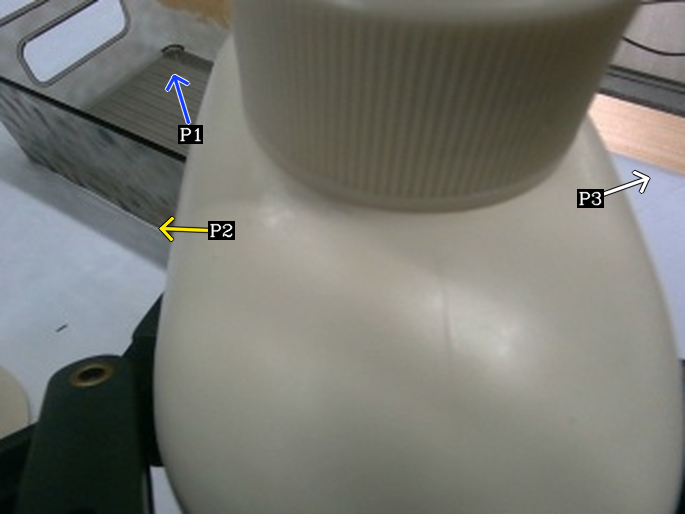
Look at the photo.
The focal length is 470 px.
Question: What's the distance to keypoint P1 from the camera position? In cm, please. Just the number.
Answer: 35.1

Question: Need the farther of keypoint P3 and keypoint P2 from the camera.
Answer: keypoint P3

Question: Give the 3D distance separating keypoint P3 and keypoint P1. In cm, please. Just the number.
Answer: 33.8

